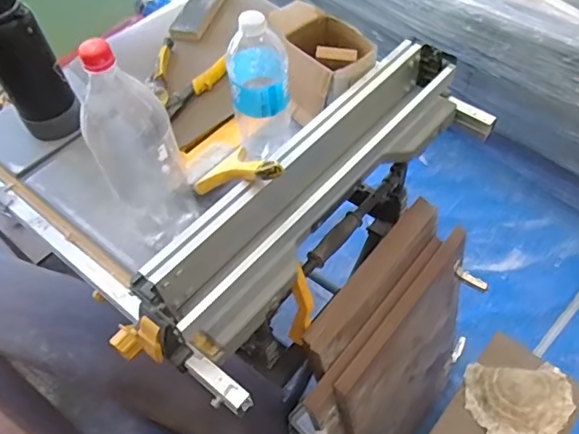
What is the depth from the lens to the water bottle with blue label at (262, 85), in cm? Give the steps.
Opposite edges: (253, 9), (262, 160)
Physical span across the line of sight ≈ 20.6 cm
Span in the image = √((262 − 253)² + (160 − 9)²) = 151 px
Focal length ≈ 530 px
Distance from the camera = focal length × physical span ÷ span in the image = 530 × 20.6 ÷ 151 = 72.3 cm
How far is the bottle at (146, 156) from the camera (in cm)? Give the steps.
Opposite edges: (79, 44), (182, 231)
Physical span across the line of sight ≈ 25.5 cm
Span in the image = √((182 − 79)² + (231 − 44)²) = 213 px
Distance from the camera = focal length × physical span ÷ span in the image = 530 × 25.5 ÷ 213 = 63.5 cm
